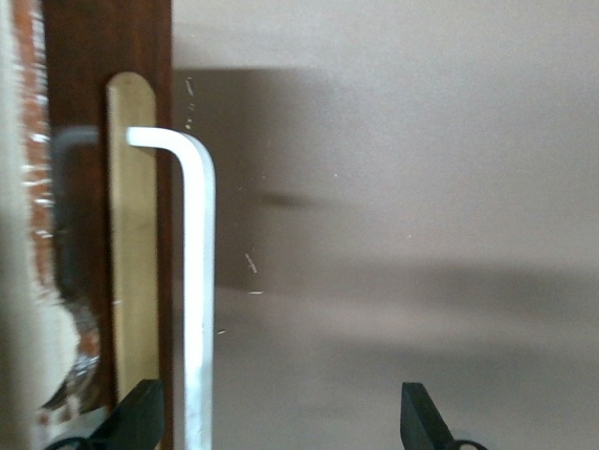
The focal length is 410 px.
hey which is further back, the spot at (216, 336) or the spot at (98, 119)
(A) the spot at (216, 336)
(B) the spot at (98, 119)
(A) the spot at (216, 336)
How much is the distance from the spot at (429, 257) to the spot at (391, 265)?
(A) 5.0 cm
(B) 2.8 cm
(B) 2.8 cm
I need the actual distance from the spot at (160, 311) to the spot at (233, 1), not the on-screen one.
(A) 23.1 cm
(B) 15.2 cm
(A) 23.1 cm
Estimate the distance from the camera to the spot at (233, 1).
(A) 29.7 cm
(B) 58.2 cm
(A) 29.7 cm
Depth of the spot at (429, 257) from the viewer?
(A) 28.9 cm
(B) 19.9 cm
(A) 28.9 cm
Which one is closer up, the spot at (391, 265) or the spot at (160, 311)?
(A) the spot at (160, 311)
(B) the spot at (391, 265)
(A) the spot at (160, 311)
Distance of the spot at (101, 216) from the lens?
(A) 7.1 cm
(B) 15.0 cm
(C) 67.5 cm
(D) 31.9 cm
(B) 15.0 cm
